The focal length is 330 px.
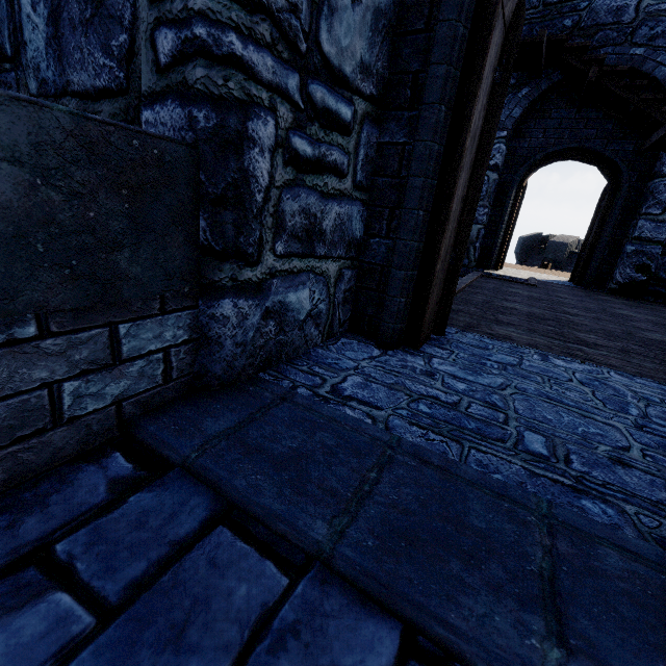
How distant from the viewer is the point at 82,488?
3.35 feet

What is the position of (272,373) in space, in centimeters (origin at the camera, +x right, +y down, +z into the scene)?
(-32, 21, 177)

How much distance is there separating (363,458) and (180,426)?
70 cm

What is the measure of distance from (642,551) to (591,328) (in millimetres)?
3457

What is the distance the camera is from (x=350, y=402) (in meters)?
1.60

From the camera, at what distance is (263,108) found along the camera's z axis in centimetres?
128

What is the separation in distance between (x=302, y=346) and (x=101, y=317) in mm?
1129

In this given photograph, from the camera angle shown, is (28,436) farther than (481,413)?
No

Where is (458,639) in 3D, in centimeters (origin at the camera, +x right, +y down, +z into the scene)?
(28, 68, 74)

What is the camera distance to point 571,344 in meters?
3.02

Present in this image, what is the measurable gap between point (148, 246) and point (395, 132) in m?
1.68

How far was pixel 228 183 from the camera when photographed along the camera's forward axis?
4.16 ft

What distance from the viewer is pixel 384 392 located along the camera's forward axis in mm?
1735

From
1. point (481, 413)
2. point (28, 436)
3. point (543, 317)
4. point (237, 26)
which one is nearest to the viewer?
point (28, 436)

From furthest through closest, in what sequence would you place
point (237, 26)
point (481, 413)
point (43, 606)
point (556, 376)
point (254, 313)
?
point (556, 376) → point (481, 413) → point (254, 313) → point (237, 26) → point (43, 606)

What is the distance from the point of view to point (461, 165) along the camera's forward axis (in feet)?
6.61

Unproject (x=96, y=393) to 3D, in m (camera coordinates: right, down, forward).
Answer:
(-0.81, 0.21, 1.13)

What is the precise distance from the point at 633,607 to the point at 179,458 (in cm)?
135

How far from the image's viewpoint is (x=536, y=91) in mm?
6902

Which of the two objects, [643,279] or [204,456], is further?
[643,279]

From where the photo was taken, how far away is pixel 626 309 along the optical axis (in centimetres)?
533

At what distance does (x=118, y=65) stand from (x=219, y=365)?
151 centimetres
